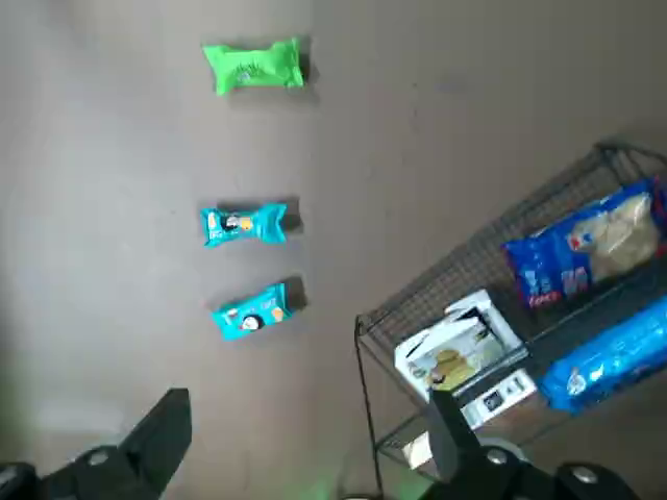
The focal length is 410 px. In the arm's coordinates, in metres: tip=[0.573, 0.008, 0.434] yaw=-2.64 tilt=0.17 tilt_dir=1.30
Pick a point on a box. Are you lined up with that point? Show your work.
Box: at (459, 349)
Where the gripper would land: (365, 220)
Offset right in the image: about 0.128 m
Offset up in the image: about -0.165 m
Image right, in the arm's axes = (cos(yaw), sin(yaw)) = (cos(-2.64), sin(-2.64)) = (-0.877, -0.481)
Image up, in the arm's axes = (-sin(yaw), cos(yaw)) = (0.481, -0.877)
Move = offset right * image right + offset up * image up = 0.128 * (-0.877, -0.481) + (-0.165) * (0.481, -0.877) = (-0.192, 0.083) m
Target = tip + move = (0.573, 0.008) + (-0.192, 0.083) = (0.381, 0.091) m
Distance to move = sqrt((-0.192)^2 + 0.083^2) = 0.209 m
Lined up (within 0.02 m)? 0.209 >= 0.02, so no
